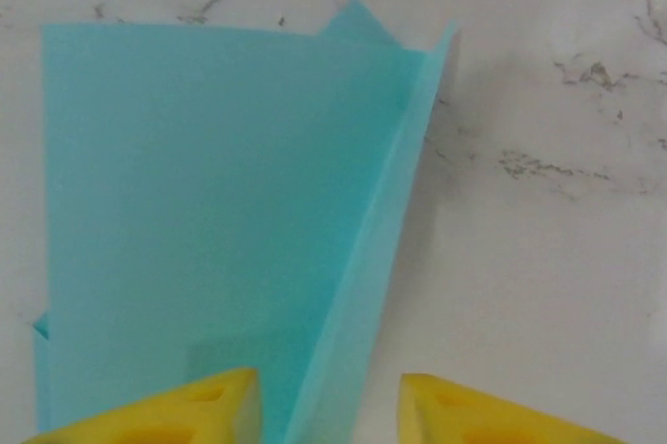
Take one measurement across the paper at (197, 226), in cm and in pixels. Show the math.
True size ≈ 7.6 cm
Opposite edges: (47, 190), (389, 274)
Apparent size = √((389 - 47)² + (274 - 190)²) = 352 px
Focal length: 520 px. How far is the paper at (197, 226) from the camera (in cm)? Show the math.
Depth = focal length × true size / apparent size = 520 × 7.6 / 352 = 11.2 cm
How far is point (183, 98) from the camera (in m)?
0.110
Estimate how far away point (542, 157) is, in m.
0.128
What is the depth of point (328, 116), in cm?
11.6
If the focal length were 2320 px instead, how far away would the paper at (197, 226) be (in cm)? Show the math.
Depth = focal length × true size / apparent size = 2320 × 7.6 / 352 = 50.1 cm
